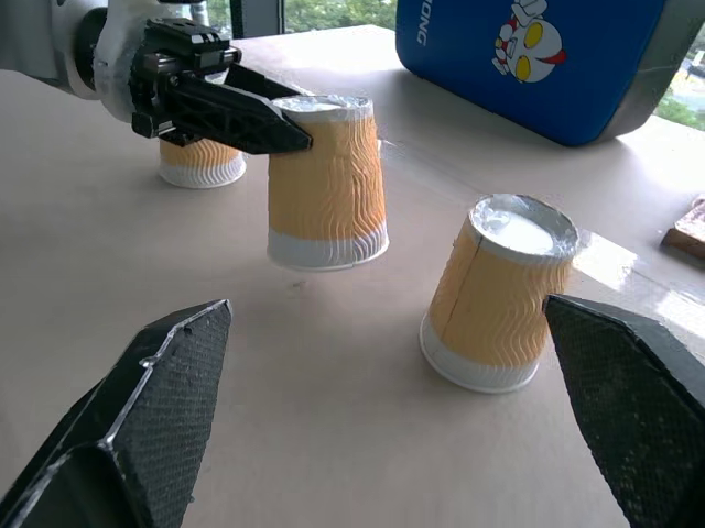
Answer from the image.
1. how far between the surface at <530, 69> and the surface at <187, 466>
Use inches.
21
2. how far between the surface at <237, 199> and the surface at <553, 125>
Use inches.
14
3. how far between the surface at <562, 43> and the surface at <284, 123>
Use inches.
15
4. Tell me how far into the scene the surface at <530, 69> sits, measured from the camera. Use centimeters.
48
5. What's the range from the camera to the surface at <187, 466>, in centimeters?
8
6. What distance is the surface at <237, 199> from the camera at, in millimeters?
343
